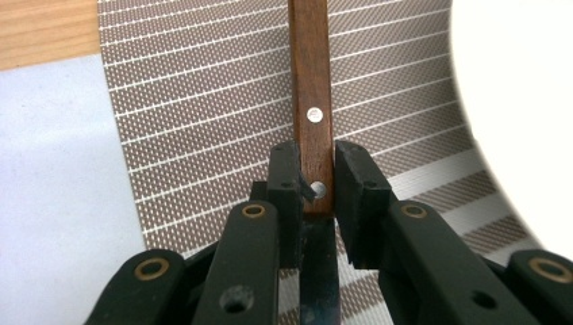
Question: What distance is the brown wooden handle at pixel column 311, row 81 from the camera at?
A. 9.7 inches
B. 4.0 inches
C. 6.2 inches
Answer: B

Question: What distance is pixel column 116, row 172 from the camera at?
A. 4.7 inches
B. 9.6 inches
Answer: A

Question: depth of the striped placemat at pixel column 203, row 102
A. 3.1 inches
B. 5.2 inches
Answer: B

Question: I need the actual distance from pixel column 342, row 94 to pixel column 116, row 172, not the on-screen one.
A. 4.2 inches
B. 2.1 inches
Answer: A

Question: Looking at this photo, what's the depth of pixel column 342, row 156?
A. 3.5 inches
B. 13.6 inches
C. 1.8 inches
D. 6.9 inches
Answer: A

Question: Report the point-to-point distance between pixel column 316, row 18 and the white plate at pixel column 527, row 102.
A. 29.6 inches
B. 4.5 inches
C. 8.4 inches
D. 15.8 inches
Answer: B

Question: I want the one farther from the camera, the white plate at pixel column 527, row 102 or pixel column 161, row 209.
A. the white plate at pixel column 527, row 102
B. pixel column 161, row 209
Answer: A

